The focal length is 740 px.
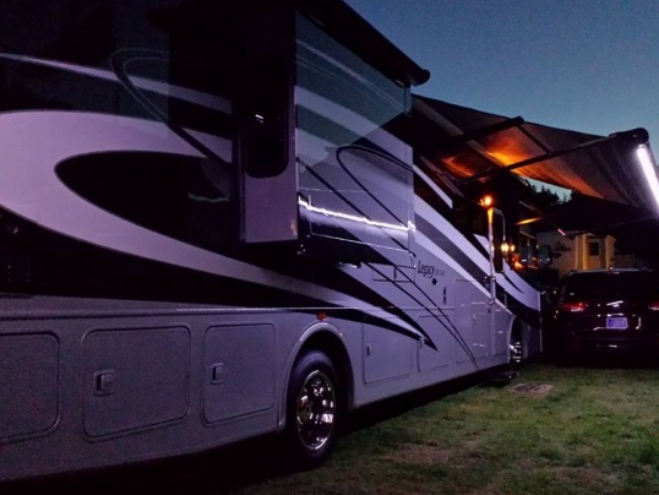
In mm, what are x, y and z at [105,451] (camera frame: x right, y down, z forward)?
(-1191, 1086, 3984)

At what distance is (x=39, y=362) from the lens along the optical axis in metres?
3.60

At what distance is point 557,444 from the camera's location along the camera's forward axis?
268 inches

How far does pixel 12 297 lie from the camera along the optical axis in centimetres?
348

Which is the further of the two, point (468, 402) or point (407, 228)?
point (468, 402)

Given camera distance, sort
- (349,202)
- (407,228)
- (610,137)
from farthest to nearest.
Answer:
(610,137) > (407,228) > (349,202)

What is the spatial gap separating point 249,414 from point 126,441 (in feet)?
3.75

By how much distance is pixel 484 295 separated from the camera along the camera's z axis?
1010 cm

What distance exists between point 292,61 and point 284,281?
63.0 inches

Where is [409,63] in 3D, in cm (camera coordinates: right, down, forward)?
(80, -184, 742)

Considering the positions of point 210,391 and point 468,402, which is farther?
point 468,402

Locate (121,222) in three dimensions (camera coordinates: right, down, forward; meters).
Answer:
(-1.15, -0.14, 4.12)

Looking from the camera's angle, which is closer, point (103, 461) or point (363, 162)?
point (103, 461)

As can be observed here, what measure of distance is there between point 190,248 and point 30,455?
1556mm

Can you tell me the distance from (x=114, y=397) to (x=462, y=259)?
6.07 m

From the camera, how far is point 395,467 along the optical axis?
6.02 meters

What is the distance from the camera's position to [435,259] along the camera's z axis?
8.44m

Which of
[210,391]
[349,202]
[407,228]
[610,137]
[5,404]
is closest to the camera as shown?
[5,404]

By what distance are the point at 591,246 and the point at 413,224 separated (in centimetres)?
3108

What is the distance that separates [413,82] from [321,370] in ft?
11.0

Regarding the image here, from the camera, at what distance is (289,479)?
570 centimetres

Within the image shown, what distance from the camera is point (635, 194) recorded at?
39.9 feet

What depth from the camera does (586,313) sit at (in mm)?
12696
